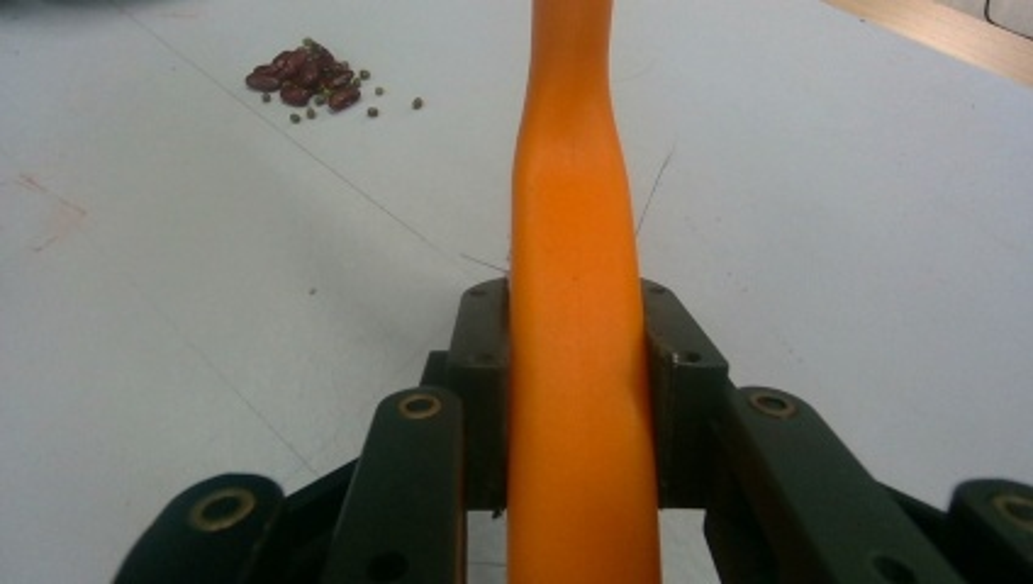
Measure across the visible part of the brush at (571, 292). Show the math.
Real span ≈ 2.2 cm
Edges: (510, 294), (639, 290)
Apparent span = √((639 − 510)² + (294 − 290)²) = 129 px
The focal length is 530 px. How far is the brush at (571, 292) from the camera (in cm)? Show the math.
Distance from the camera = focal length × real span ÷ apparent span = 530 × 2.2 ÷ 129 = 9.0 cm
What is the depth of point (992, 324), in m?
0.220
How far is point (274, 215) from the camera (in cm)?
22.9
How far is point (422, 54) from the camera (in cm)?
28.7
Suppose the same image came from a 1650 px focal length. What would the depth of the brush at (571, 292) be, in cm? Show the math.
Distance from the camera = focal length × real span ÷ apparent span = 1650 × 2.2 ÷ 129 = 28.1 cm
